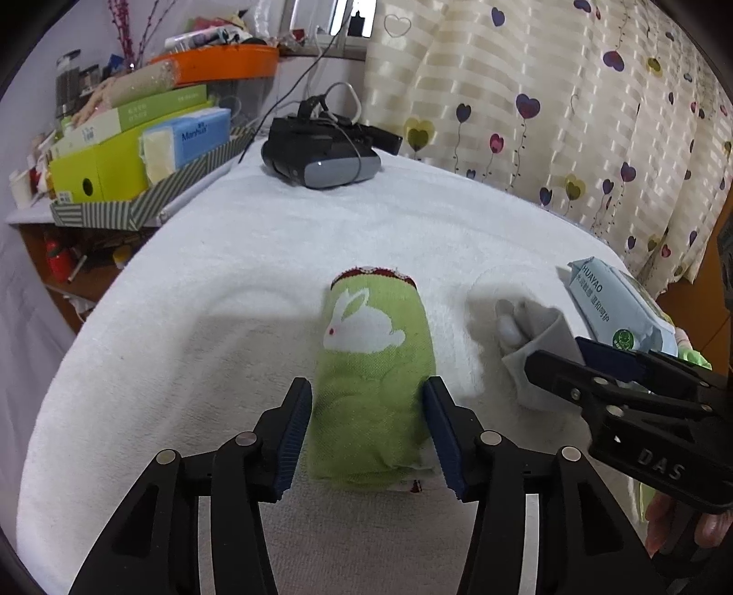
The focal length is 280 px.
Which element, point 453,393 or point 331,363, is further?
point 453,393

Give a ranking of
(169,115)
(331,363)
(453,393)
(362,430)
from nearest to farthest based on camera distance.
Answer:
1. (362,430)
2. (331,363)
3. (453,393)
4. (169,115)

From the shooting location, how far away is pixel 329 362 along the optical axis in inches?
5.11

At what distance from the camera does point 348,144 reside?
28.8 centimetres

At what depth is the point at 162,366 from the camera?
127 mm

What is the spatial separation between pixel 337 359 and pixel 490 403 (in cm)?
9.8

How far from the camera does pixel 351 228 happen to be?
25.0cm

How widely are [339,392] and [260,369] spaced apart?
0.052 meters

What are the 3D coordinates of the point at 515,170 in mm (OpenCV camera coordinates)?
(384, -359, 585)

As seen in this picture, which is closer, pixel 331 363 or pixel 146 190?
pixel 331 363

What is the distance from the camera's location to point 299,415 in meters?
0.097

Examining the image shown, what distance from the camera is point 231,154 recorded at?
357 mm

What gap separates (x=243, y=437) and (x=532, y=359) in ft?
0.449

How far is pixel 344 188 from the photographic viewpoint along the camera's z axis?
0.310 metres

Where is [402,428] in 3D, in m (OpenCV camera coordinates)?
(0.014, 0.046, 0.103)

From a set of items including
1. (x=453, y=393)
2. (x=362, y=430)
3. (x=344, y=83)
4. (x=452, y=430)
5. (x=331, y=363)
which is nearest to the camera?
(x=452, y=430)

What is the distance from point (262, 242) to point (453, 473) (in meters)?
0.208

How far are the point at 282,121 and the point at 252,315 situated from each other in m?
0.220

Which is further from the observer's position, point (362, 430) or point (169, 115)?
point (169, 115)

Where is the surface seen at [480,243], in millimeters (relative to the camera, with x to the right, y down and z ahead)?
(124, -73, 282)

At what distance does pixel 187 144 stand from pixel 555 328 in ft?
1.316

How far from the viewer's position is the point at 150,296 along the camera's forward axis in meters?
0.156

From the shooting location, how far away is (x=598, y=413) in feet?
0.261
